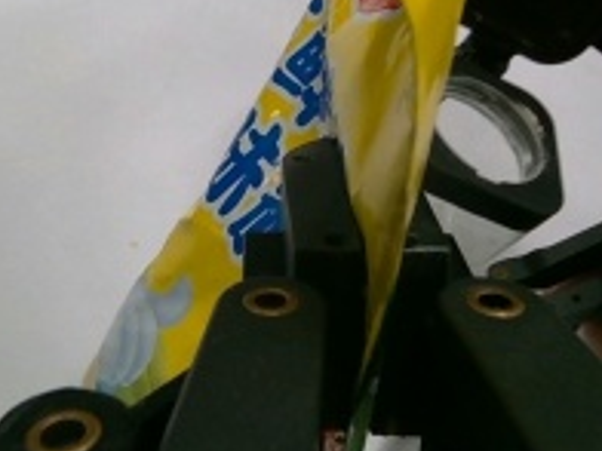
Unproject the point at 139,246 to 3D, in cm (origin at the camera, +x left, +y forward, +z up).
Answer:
(6.7, 27.5, -0.9)

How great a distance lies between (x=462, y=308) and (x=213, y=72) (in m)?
0.292

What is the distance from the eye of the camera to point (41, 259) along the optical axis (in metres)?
0.254

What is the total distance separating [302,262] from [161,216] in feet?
0.702

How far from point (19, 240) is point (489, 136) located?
202mm

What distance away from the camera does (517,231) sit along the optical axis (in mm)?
270

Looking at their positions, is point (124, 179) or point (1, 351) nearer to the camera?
point (1, 351)

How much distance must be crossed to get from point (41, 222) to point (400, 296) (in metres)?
0.212

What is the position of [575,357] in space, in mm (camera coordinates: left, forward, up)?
(-26, 66, -13)

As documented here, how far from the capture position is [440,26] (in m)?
0.081

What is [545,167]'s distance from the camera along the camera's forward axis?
0.914 ft

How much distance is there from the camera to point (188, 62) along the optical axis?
1.115 feet

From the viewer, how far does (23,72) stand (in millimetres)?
294

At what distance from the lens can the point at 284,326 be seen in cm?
7.1

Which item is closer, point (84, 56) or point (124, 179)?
point (124, 179)

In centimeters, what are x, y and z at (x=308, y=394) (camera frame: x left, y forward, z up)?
(-0.1, 6.2, -1.5)

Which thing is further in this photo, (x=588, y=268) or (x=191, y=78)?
(x=191, y=78)

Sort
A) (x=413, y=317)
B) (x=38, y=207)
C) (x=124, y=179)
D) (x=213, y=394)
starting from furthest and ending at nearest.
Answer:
1. (x=124, y=179)
2. (x=38, y=207)
3. (x=413, y=317)
4. (x=213, y=394)

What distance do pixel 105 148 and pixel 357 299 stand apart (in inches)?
9.18

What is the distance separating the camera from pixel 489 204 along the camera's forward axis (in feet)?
0.858

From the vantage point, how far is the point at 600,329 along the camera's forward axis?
0.270 meters

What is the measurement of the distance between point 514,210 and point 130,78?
0.613ft

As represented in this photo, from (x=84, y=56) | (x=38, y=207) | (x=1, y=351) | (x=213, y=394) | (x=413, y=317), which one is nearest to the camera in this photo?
(x=213, y=394)
